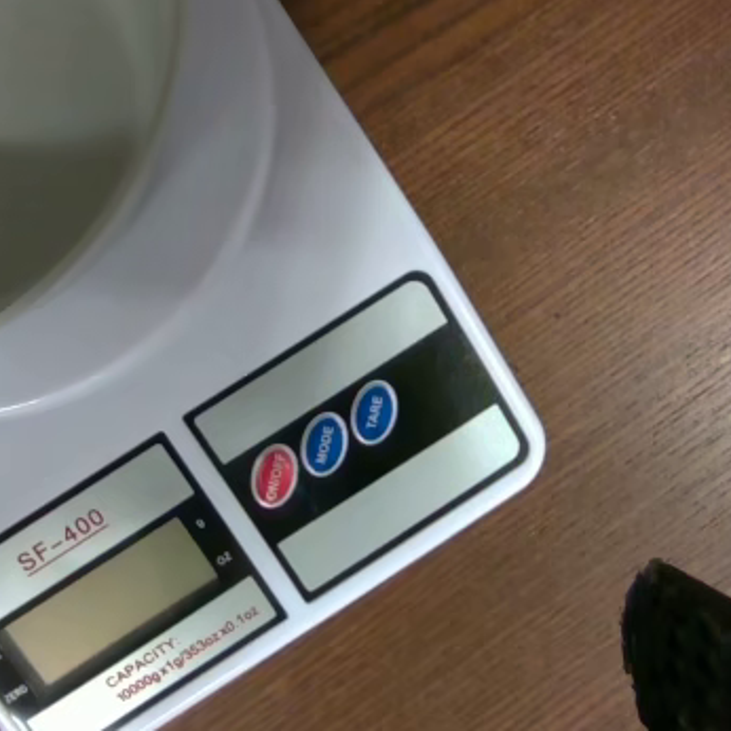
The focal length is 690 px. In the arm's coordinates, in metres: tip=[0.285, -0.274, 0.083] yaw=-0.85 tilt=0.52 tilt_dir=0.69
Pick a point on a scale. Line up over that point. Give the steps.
Scale: pixel (218, 436)
Where the gripper would land: (307, 508)
Offset right in the image ≈ -0.022 m
Offset up in the image ≈ 0.018 m
Image right, in the arm's axes = (cos(yaw), sin(yaw)) = (cos(-0.85), sin(-0.85)) = (0.660, -0.751)
Image up, in the arm's axes = (-sin(yaw), cos(yaw)) = (0.751, 0.660)
Move = offset right × image right + offset up × image up = -0.022 × (0.660, -0.751) + 0.018 × (0.751, 0.660) = (-0.001, 0.028) m
New position = tip + move = (0.285, -0.274) + (-0.001, 0.028) = (0.284, -0.246) m
Length of the move = √((-0.001)² + 0.028²) = 0.028 m
Lined up to begin with (within 0.02 m)? 0.028 ≥ 0.02, so no
